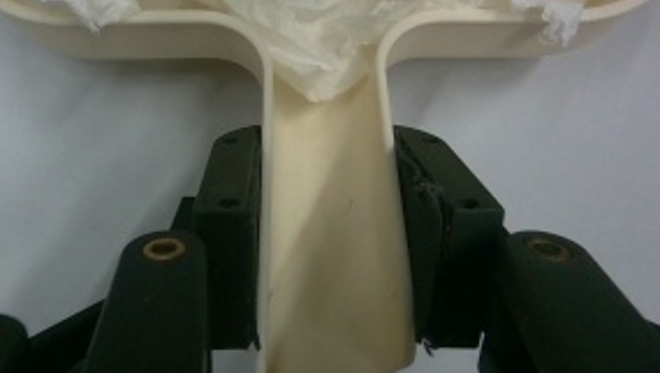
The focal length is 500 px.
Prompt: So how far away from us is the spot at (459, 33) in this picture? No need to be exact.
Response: Estimated at 10 cm.

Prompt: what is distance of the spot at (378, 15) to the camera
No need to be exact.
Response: It's 10 cm away.

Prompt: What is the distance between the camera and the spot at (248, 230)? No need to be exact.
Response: Around 7 cm.

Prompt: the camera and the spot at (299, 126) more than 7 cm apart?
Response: yes

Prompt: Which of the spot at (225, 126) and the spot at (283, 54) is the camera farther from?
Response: The spot at (225, 126) lies farther out.

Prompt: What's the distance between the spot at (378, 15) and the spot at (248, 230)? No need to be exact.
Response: Around 6 cm, point to point.

